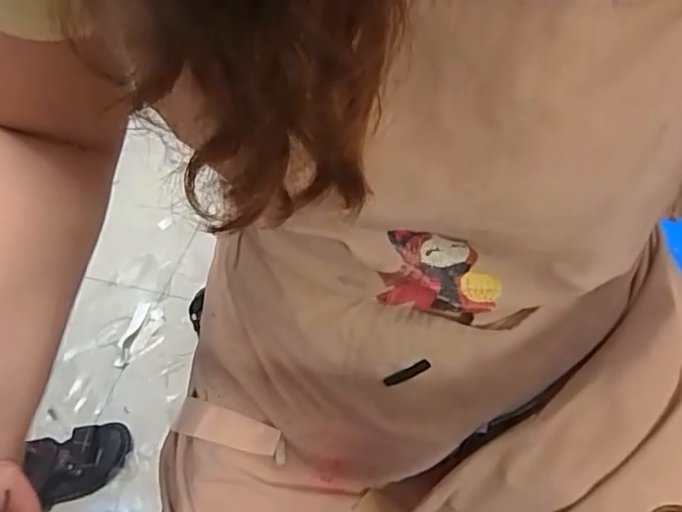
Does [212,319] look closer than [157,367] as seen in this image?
Yes

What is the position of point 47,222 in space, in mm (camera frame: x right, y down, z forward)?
(-154, -18, 297)

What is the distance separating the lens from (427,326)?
0.317m

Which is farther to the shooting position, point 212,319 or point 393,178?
point 212,319

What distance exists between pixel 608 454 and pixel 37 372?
32.7 centimetres

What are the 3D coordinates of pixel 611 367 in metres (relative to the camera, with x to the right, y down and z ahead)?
(0.173, 0.071, 0.366)

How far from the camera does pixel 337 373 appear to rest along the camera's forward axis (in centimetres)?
35.5

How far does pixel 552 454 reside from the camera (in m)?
0.354

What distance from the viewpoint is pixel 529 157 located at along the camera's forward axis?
190mm

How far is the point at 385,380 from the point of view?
338 millimetres

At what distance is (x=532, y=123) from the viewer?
18.4 cm

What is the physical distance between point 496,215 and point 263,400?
244 mm

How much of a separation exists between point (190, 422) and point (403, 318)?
0.218 meters

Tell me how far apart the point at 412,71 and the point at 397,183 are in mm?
41

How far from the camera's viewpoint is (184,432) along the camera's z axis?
0.440 m

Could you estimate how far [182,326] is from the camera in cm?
118.8

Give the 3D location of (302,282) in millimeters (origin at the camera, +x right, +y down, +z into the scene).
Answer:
(-24, 17, 350)

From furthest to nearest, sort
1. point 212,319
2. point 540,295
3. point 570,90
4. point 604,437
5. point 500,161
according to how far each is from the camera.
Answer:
point 212,319 > point 604,437 > point 540,295 > point 500,161 > point 570,90

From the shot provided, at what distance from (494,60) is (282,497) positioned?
326mm

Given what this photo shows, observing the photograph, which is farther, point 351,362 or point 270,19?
point 351,362

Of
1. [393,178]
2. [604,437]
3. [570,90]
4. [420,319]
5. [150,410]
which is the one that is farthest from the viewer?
[150,410]

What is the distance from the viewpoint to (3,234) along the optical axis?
280 mm

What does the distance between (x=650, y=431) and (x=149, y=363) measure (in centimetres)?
96.0
